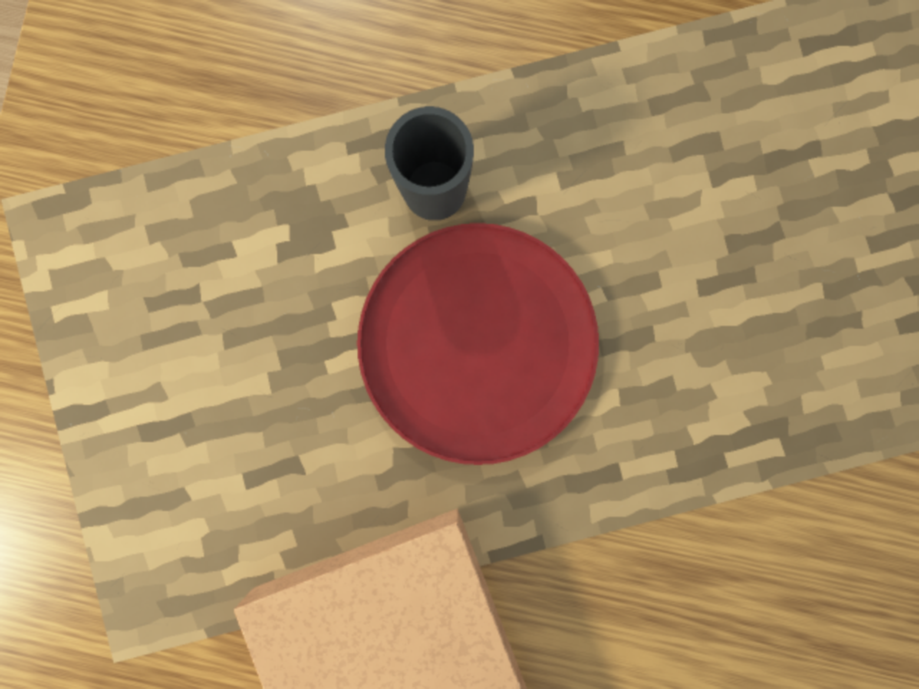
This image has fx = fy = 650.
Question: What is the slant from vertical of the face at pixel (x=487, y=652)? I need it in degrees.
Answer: 90 degrees

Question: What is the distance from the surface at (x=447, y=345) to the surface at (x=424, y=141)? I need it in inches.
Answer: 5 inches

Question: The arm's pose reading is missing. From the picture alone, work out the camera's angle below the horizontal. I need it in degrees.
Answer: 88 degrees

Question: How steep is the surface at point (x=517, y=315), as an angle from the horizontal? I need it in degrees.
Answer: 0 degrees

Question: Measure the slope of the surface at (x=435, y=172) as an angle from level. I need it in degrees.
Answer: 0 degrees

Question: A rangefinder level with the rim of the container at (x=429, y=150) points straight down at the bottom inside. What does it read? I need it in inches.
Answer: 3 inches

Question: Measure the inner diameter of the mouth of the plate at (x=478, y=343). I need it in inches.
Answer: 6 inches

